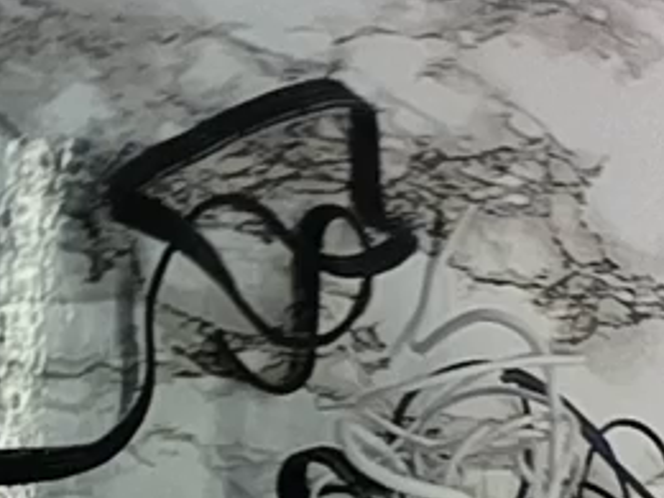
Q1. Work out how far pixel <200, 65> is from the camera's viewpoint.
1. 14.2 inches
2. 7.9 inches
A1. 2

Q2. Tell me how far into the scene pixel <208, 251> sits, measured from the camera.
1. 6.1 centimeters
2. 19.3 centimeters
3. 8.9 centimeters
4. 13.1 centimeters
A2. 2

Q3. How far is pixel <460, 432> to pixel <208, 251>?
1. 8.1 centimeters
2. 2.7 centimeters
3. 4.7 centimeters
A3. 1

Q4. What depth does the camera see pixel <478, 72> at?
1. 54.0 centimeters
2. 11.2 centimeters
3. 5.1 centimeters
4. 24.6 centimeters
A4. 4

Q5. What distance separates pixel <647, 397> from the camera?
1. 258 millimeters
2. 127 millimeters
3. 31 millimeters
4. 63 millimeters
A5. 1

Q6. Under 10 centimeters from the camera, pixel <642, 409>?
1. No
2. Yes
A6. 1

